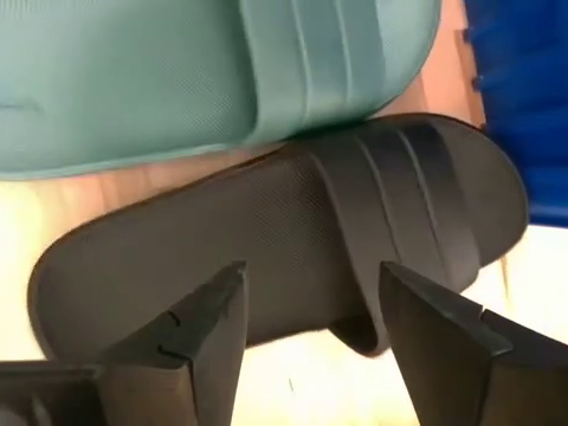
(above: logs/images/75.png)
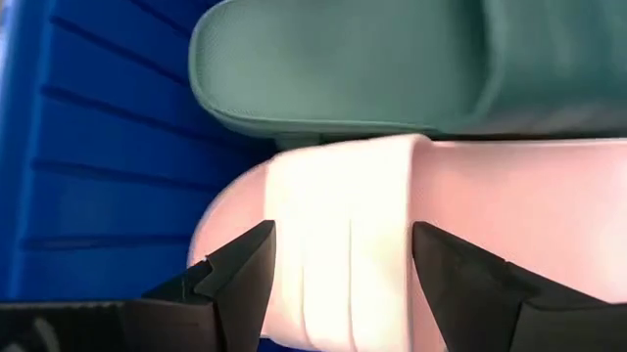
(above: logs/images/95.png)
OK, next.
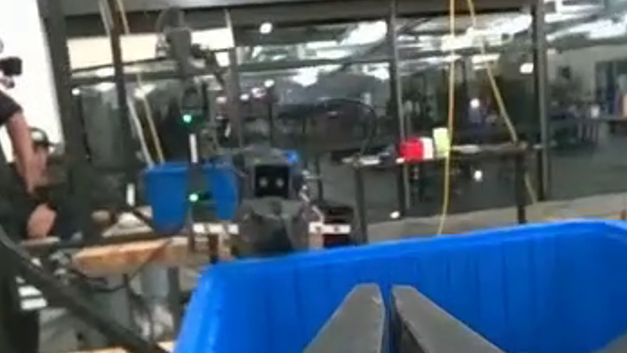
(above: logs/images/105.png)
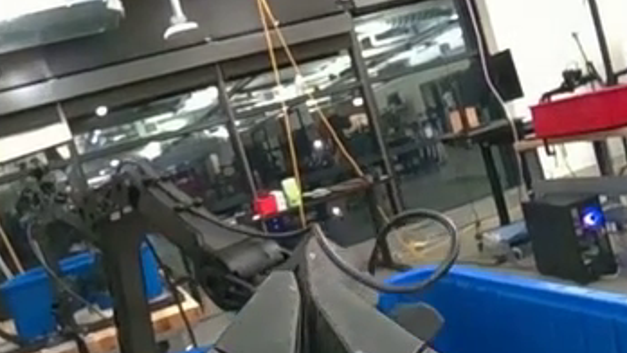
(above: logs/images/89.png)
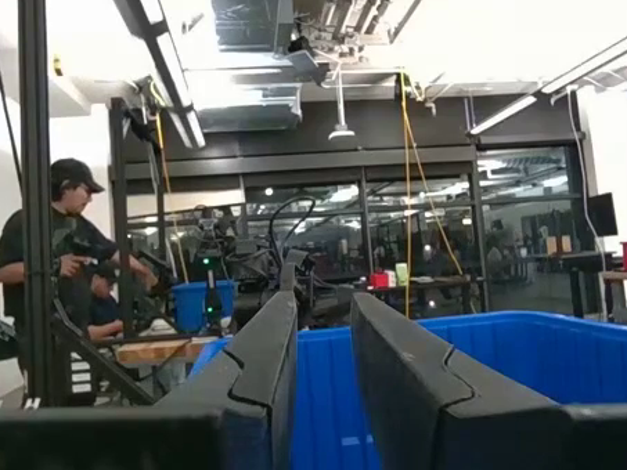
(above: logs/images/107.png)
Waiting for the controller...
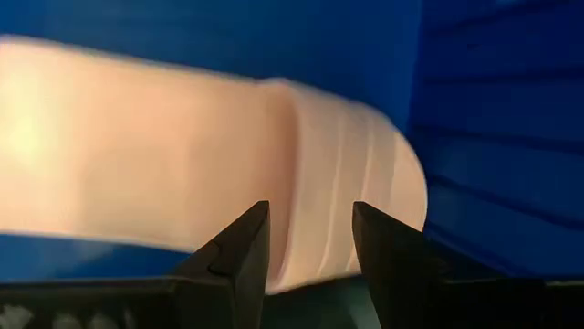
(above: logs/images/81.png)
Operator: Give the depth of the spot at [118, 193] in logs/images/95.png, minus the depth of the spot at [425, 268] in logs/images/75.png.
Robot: -35mm
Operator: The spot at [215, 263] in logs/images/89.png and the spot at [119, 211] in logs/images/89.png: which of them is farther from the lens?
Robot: the spot at [119, 211] in logs/images/89.png
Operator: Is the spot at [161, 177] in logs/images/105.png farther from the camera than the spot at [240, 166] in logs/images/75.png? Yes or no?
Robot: yes
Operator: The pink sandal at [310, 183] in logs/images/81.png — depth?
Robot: approximately 129mm
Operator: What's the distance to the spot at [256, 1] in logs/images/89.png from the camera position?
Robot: approximately 4922mm
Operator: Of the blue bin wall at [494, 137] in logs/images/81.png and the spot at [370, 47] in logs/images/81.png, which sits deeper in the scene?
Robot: the spot at [370, 47] in logs/images/81.png
